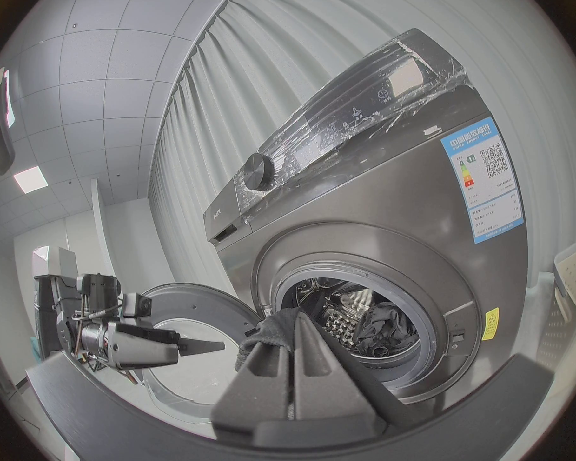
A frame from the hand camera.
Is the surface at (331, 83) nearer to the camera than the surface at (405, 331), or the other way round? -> the surface at (331, 83)
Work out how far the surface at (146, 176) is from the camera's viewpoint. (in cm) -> roughly 285.1 centimetres
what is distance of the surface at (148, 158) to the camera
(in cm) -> roughly 243.9 centimetres
